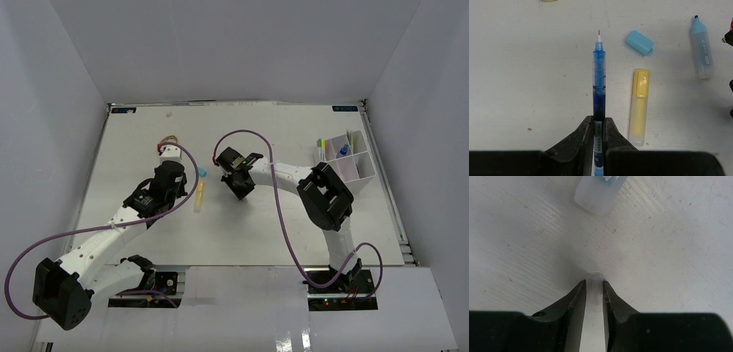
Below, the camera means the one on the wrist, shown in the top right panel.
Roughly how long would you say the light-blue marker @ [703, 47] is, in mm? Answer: 104 millimetres
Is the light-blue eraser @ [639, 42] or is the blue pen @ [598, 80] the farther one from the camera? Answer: the light-blue eraser
